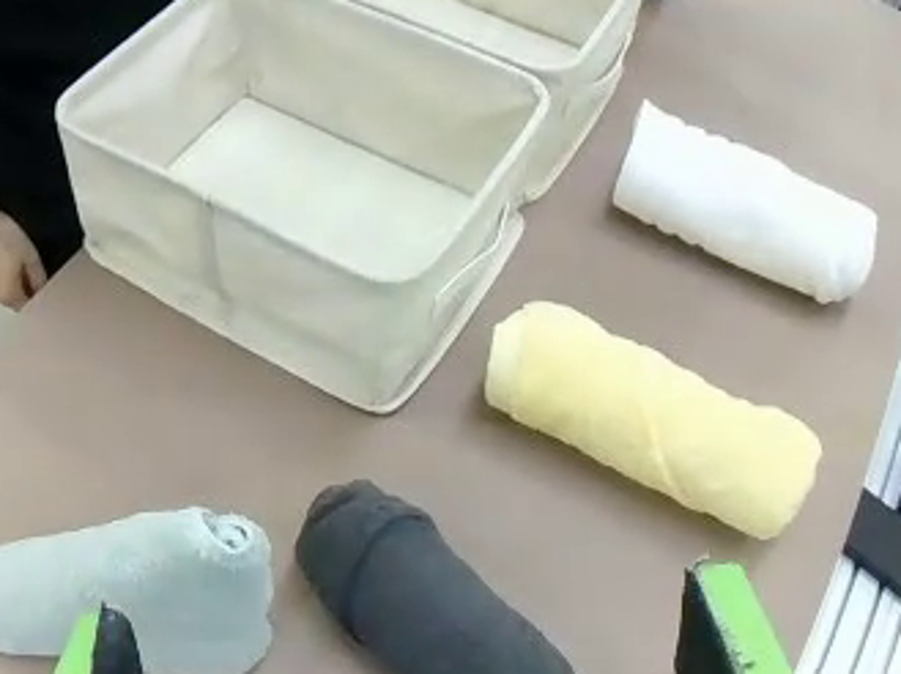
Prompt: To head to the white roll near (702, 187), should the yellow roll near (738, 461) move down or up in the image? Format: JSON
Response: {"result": "up"}

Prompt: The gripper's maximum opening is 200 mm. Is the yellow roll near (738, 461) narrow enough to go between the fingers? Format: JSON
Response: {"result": true}

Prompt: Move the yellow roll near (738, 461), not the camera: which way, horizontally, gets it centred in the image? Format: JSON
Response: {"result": "left"}

